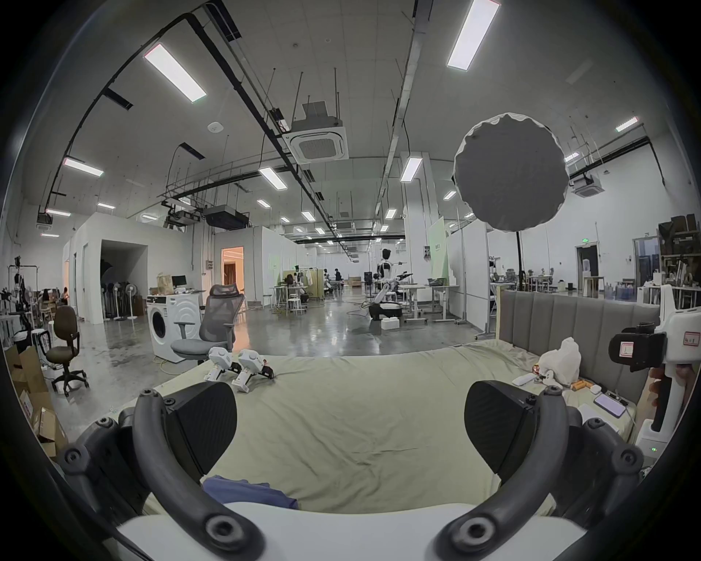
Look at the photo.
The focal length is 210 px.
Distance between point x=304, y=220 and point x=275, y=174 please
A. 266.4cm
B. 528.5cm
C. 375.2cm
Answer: C
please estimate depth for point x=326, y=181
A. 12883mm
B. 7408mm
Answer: B
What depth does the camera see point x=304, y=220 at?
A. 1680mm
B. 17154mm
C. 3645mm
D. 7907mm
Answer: D
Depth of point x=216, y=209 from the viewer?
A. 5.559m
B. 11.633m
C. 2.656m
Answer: A
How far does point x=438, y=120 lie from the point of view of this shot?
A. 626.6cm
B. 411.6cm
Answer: B
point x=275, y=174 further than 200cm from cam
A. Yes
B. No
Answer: A
